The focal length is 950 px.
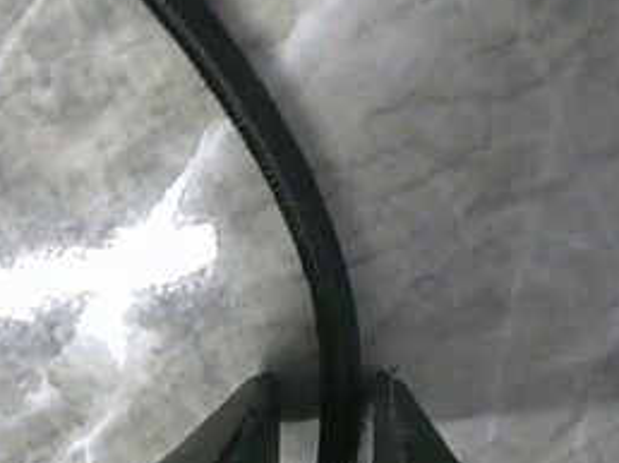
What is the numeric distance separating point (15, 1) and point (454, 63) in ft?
0.189

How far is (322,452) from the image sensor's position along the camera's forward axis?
15.2 cm

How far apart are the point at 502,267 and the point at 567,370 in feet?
0.069

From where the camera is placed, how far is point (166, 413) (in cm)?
15.3

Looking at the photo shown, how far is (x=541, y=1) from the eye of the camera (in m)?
0.121

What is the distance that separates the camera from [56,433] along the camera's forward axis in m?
0.156

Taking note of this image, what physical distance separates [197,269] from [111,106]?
27mm

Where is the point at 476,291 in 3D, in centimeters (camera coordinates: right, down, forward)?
(2.5, 0.9, 13.9)

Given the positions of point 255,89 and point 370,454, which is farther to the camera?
point 370,454

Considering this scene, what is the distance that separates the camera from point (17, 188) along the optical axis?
0.451 ft

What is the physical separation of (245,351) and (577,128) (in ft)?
0.195

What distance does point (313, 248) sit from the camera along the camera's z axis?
135 mm

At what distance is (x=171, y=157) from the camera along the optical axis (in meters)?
0.134

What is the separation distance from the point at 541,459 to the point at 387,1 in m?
0.078

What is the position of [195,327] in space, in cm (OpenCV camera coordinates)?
(-1.7, 1.5, 14.5)

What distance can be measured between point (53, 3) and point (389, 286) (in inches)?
2.38

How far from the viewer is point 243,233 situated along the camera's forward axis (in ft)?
0.452

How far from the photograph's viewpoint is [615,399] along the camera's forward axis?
0.145 meters

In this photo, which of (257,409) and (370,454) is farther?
(370,454)

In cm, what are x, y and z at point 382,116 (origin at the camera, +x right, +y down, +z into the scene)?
(1.0, -1.5, 12.9)
